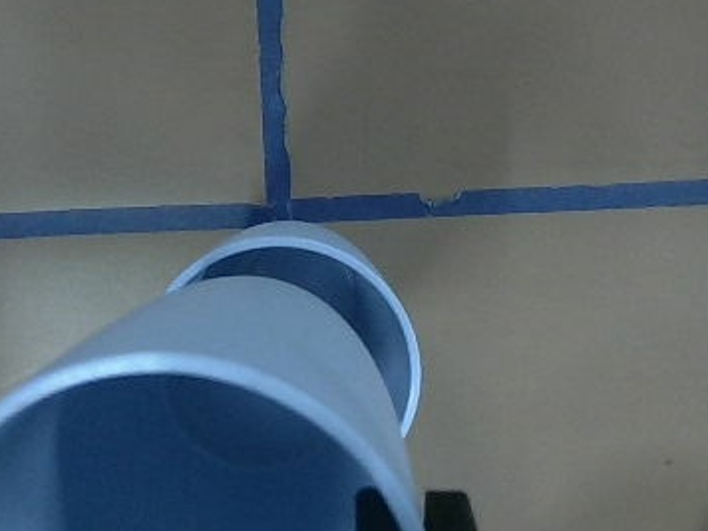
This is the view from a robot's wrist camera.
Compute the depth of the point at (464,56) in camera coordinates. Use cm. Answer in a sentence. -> Seen from the camera, the point at (464,56) lies at a depth of 34.3 centimetres.
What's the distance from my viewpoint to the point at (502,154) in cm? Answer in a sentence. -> The scene depth at the point at (502,154) is 35.1 centimetres.
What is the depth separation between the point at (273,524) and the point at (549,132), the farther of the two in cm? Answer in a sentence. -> Taking the point at (273,524) as the reference, the point at (549,132) is farther away by 12.1 centimetres.
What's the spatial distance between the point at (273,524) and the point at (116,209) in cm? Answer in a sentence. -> Measured point to point, the point at (273,524) and the point at (116,209) are 16.5 centimetres apart.
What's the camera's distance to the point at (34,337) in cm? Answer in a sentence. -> In this image, the depth of the point at (34,337) is roughly 36.1 centimetres.
